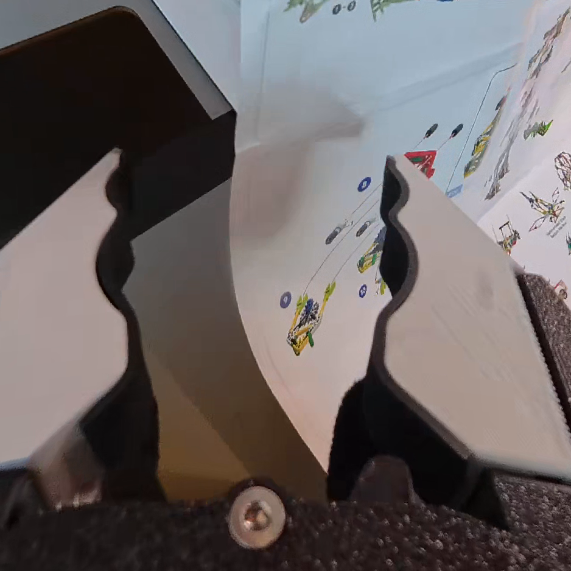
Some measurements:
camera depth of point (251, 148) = 13.1 cm
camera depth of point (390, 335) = 8.2 cm
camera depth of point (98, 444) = 7.1 cm
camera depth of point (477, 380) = 7.6 cm
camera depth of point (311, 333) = 22.0 cm
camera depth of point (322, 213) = 18.1 cm
